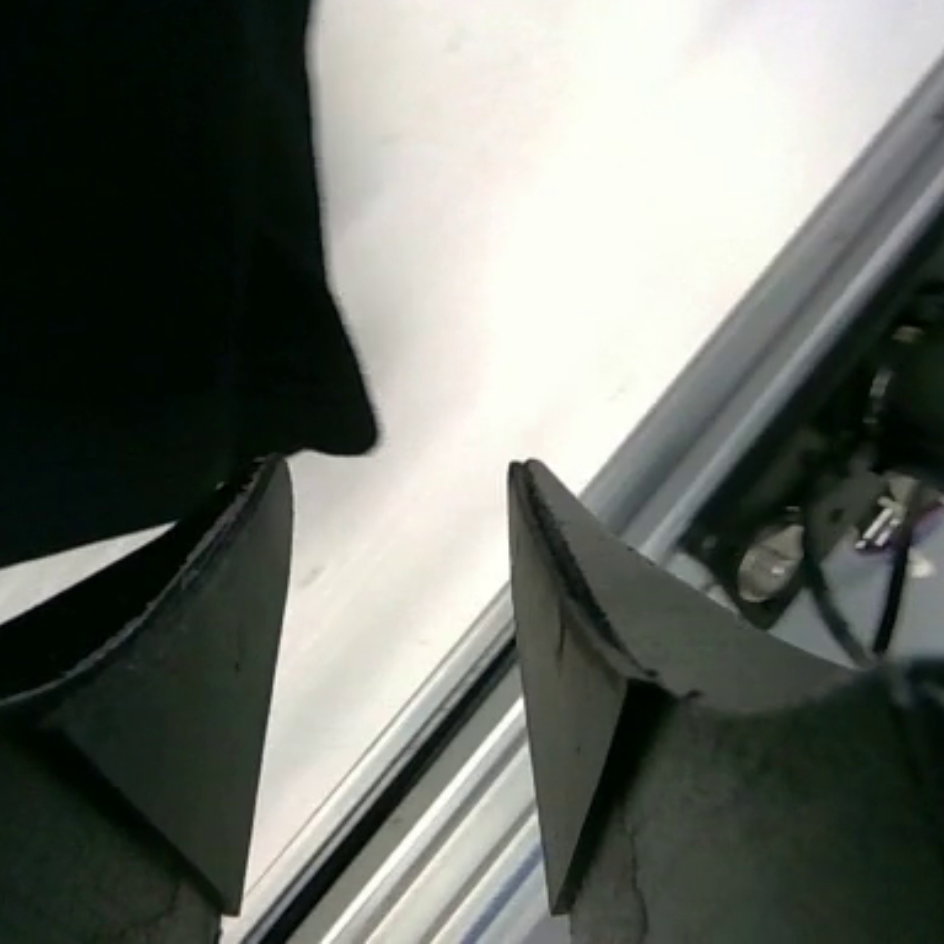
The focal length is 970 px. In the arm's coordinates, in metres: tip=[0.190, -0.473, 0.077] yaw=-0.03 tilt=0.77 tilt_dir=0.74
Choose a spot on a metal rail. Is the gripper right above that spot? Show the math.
Metal rail: pixel (883, 192)
Spot straight below the gripper: (277, 383)
Gap right in the image: about 0.221 m
Gap up in the image: about 0.010 m
Image right, in the arm's axes = (cos(yaw), sin(yaw)) = (cos(-0.03), sin(-0.03)) = (1.000, -0.030)
Image up, in the arm's axes = (-sin(yaw), cos(yaw)) = (0.030, 1.000)
Move = gap right * image right + gap up * image up = 0.221 * (1.000, -0.030) + 0.010 * (0.030, 1.000) = (0.221, 0.003) m
Goal = tip + move = (0.190, -0.473) + (0.221, 0.003) = (0.411, -0.470) m
Length of the move = sqrt(0.221^2 + 0.003^2) = 0.221 m
Lined up (within 0.02 m)? 0.221 >= 0.02, so no
